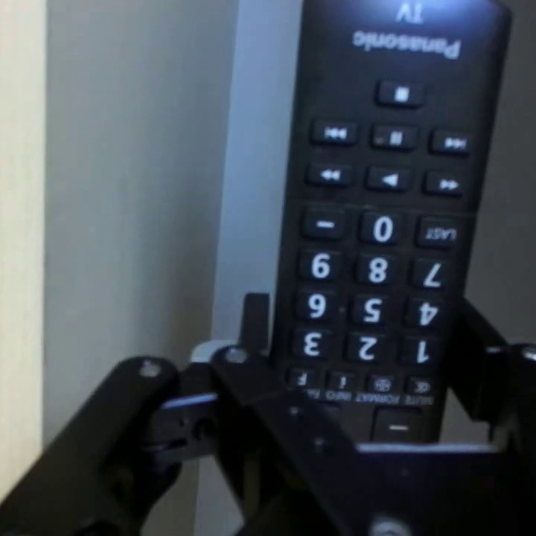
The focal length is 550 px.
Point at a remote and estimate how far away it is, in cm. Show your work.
Location: (390, 201)
Edges: (283, 205), (475, 225)
Apparent span = √((475 - 283)² + (225 - 205)²) = 193 px
True span ≈ 4.9 cm
Depth = focal length × true span / apparent span = 550 × 4.9 / 193 = 14.0 cm
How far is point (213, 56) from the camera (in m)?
0.25
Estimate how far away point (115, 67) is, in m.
0.16
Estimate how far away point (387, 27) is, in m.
0.13
